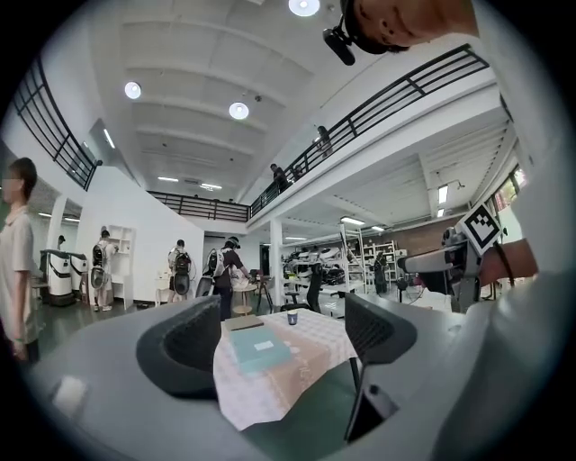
Input: Point to a small dark cup. Write 'absent' for anything that's not in the picture.
Output: <292, 319>
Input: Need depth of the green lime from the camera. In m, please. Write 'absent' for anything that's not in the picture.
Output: absent
